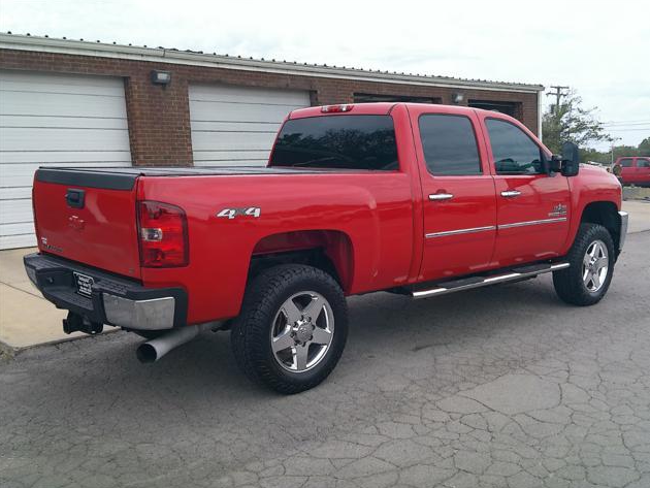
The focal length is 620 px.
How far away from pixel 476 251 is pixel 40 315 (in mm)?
4202

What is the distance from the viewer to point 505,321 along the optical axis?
591 centimetres

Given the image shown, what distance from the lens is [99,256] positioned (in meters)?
3.78

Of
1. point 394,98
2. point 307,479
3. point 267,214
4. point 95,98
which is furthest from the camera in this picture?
point 394,98

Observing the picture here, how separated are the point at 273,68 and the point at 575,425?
10615mm

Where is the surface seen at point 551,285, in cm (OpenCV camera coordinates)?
(273, 50, 744)

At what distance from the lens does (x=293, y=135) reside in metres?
5.67

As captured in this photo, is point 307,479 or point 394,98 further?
point 394,98

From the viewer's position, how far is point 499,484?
9.91 feet

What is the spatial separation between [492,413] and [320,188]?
1.80 m

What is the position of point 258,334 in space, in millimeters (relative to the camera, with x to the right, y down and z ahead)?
(-411, 561, 3828)

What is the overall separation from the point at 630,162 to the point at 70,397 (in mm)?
30974

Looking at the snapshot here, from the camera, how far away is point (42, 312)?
20.3ft

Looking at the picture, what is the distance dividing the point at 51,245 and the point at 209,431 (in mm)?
1775

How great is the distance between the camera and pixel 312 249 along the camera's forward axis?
452 centimetres

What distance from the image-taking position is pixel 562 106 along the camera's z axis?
5217 cm

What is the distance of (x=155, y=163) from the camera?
451 inches

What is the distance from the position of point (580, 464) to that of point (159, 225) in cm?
257

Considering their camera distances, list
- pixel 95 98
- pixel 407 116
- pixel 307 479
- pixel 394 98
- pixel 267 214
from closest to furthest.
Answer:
pixel 307 479 → pixel 267 214 → pixel 407 116 → pixel 95 98 → pixel 394 98

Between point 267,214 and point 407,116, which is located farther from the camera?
point 407,116

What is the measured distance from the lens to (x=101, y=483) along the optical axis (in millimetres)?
3067

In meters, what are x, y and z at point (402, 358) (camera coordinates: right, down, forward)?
(0.61, 0.90, 4.85)
